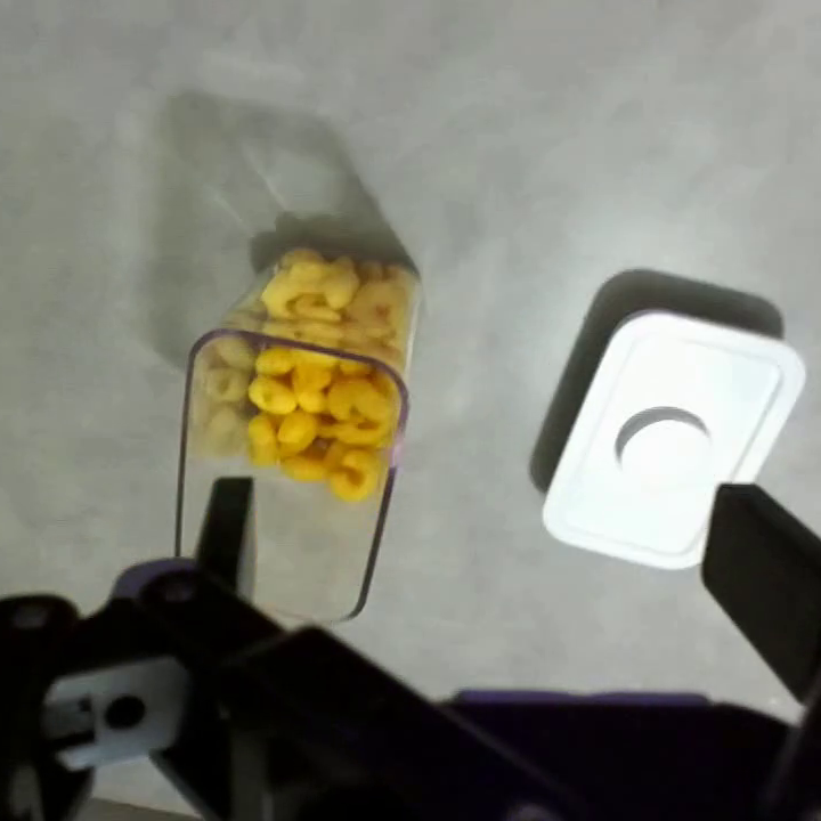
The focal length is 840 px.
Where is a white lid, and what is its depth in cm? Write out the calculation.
Position in the image: (698, 380)
Opposite edges: (583, 404), (754, 476)
Span in the image = sqrt((754 - 583)^2 + (476 - 404)^2) = 186 px
Actual span: about 10.8 cm
Depth = focal length * actual span / span in the image = 840 * 10.8 / 186 = 48.8 cm
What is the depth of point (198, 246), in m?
0.519
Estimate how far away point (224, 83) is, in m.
0.468
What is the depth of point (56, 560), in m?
0.672
